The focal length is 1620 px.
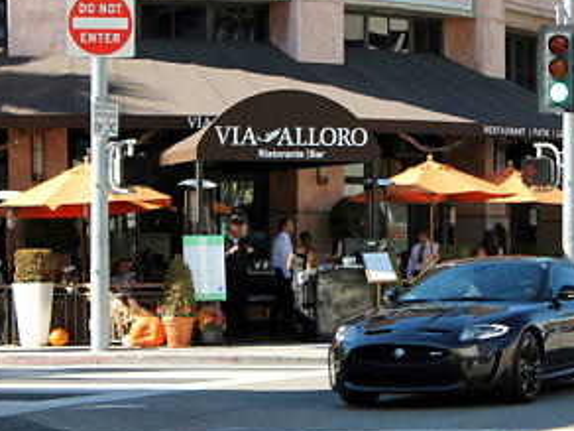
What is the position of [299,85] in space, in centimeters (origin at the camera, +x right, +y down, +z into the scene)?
(24, -243, 3038)

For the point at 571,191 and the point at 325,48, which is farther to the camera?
the point at 325,48

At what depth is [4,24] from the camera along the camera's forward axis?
31.4 m

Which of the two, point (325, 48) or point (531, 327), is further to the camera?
point (325, 48)

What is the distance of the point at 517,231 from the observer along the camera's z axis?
124ft

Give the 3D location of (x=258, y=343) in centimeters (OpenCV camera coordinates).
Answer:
(-48, 215, 2722)

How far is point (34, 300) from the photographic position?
26.5m

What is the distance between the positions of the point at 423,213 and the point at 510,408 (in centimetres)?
1918

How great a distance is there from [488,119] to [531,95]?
14.5 ft

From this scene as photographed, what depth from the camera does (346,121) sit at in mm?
26579

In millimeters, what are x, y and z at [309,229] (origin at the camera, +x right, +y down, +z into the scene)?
(442, 268, 31578)

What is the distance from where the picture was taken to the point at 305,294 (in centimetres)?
2664

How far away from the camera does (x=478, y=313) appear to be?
641 inches

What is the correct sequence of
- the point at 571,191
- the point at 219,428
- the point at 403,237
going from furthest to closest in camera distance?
the point at 403,237 → the point at 571,191 → the point at 219,428

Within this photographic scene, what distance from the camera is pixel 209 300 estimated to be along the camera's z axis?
2618 cm

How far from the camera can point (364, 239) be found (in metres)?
30.1

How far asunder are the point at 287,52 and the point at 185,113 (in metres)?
4.60

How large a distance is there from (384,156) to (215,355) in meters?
10.4

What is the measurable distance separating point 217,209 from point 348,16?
5.28 m

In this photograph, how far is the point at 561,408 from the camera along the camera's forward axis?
16.3 m

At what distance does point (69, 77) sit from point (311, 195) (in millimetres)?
5297

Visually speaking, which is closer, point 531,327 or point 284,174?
point 531,327

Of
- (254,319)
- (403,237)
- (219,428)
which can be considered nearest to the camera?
(219,428)
